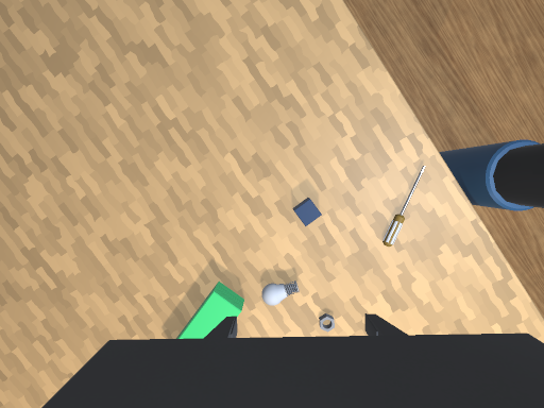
Q: distance between the screwdriver at (400, 218) and point (160, 335)? 36.4 centimeters
The bulb at (278, 292) — depth? 38.4 centimeters
What depth does the camera see point (170, 265) at? 40.7 centimeters
